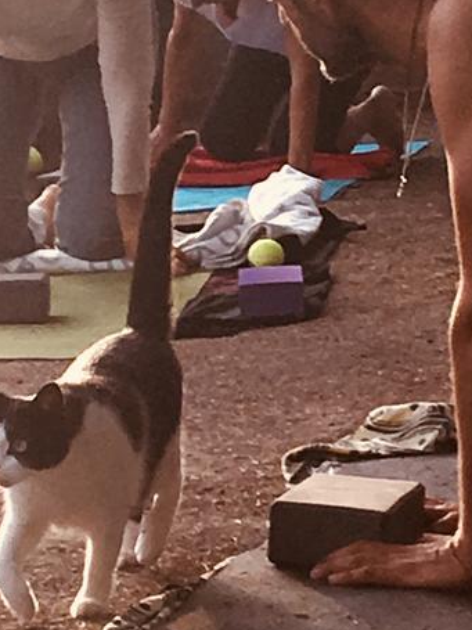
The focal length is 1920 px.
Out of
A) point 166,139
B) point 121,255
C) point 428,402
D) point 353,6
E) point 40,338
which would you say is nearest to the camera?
point 353,6

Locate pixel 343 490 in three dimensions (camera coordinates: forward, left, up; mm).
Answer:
(3118, -174, -283)

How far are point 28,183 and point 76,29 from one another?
5.05ft

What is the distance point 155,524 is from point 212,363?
1459 mm

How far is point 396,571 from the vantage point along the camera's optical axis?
2971 millimetres

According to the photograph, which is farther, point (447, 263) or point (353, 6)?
point (447, 263)

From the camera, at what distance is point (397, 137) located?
24.5ft

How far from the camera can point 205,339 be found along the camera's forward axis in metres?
4.96

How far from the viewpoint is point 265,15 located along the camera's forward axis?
23.1ft

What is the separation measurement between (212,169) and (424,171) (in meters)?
0.84

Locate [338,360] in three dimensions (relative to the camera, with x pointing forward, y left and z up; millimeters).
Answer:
(4674, -248, -111)

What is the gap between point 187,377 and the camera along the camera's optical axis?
4575 mm

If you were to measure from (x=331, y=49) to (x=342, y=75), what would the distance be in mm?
50

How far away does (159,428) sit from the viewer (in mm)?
3200

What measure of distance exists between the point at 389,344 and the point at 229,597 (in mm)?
1940

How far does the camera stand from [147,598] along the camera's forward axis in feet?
9.77

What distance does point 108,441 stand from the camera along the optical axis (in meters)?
3.01

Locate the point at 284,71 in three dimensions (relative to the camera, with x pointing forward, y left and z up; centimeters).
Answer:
(722, -18, 92)

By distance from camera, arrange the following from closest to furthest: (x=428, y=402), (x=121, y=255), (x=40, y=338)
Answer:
(x=428, y=402), (x=40, y=338), (x=121, y=255)

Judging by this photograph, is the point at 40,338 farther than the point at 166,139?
No

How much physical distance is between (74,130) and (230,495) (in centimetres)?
242

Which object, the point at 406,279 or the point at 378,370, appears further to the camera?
the point at 406,279

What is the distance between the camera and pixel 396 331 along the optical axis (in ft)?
16.3
